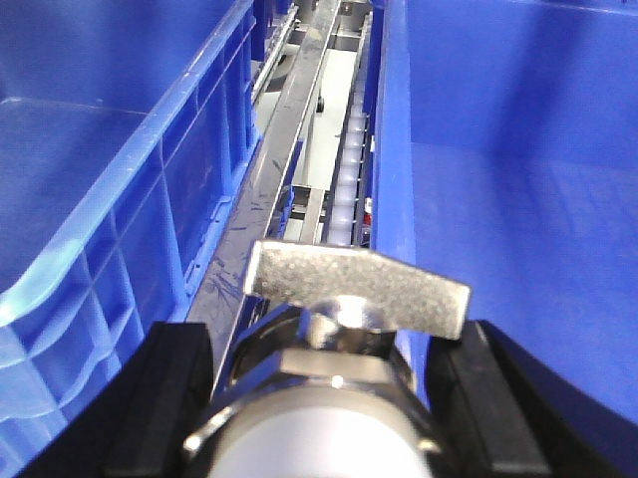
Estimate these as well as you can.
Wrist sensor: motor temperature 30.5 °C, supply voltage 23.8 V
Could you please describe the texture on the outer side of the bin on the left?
The outer side of the left bin has raised ribs that divide it into rectangular panels.
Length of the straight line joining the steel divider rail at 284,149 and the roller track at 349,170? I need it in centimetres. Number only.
8.1
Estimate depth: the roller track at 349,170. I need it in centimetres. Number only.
56.4
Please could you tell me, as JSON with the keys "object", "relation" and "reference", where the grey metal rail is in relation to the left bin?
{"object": "grey metal rail", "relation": "next to, on the right of", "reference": "left bin"}
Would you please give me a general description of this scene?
The view looks over two blue plastic bins, one on the left and one on the right, with metal rails and a line of small pale rollers in the gap between them. Part of the gripper, with dark and shiny metallic parts and a rounded pale tip, fills the bottom of the view. No loose items can be seen in the visible parts of the bins.
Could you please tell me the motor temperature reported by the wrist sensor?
The motor temperature is 30.5 °C.
